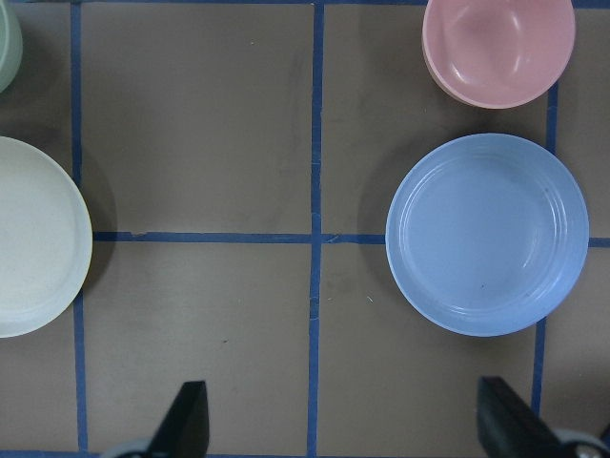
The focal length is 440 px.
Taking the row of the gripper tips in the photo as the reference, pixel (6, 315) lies above it.
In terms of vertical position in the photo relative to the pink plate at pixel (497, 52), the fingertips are further down.
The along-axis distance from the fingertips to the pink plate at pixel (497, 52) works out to 30.4 cm.
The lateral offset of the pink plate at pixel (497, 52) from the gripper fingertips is 17.6 cm to the right.
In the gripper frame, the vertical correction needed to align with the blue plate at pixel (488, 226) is 2.7 cm up.
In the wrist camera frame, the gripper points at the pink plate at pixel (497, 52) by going up.
